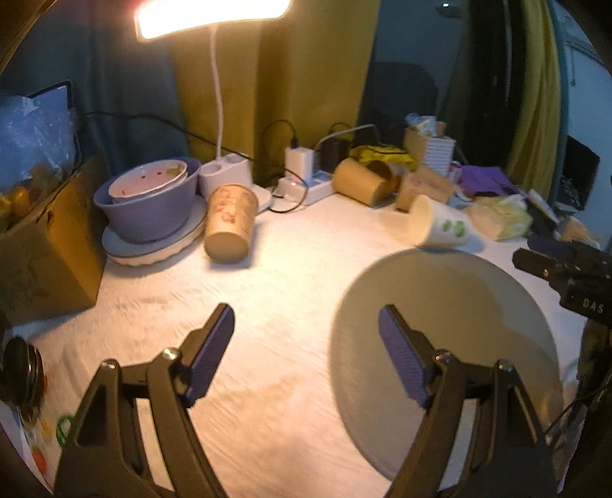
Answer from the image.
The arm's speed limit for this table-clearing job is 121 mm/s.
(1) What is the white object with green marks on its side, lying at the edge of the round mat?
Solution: A cup
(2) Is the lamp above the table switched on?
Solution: Yes, it's lit.
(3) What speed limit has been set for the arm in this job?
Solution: The arm's speed limit is 121 mm/s.
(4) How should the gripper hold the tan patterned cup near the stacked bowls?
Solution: Gently around its sides, without crushing it
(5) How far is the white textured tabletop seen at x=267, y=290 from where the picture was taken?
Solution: 0.241 meters
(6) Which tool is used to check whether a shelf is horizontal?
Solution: A spirit level
